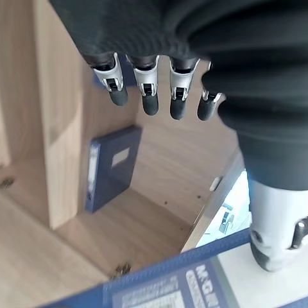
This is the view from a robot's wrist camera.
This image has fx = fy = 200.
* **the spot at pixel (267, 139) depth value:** 60 millimetres
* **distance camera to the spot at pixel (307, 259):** 125 millimetres
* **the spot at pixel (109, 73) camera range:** 149 millimetres
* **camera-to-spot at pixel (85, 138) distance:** 566 millimetres
